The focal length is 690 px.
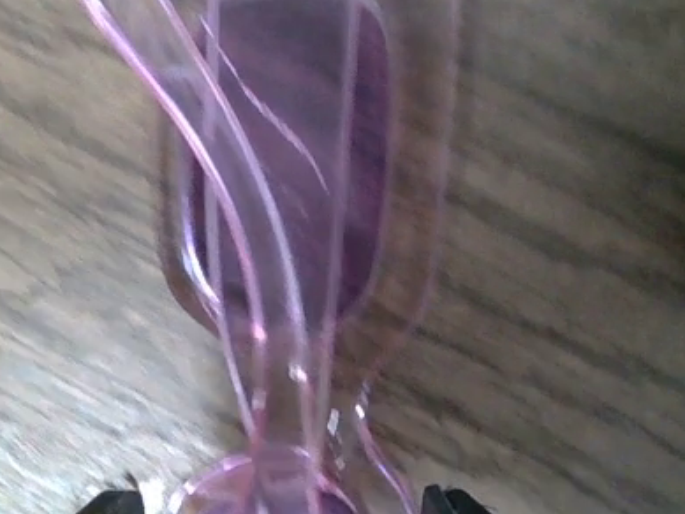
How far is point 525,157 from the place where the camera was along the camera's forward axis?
0.106 meters

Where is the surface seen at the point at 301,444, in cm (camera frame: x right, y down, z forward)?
(-0.7, 3.1, 11.3)

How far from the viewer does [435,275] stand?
4.29 inches

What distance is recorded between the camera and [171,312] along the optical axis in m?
0.112

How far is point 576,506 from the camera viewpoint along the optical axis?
0.364ft

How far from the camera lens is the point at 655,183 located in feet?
0.346

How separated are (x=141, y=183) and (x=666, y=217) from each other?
3.17 inches

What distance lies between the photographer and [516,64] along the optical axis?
4.14 inches

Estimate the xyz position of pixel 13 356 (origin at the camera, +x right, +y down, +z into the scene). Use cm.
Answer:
(-5.8, 1.8, 11.5)

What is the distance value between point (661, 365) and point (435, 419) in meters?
0.034

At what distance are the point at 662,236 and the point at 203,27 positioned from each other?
7.6cm

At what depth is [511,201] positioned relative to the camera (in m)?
0.107

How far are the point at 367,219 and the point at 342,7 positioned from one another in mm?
32

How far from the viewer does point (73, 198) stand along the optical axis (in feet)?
0.366

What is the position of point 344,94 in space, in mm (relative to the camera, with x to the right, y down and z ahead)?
(0, -25, 107)

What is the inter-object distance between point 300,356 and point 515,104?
51 millimetres

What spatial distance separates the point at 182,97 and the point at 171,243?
0.93 inches

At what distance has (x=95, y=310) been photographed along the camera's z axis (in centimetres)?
11.3
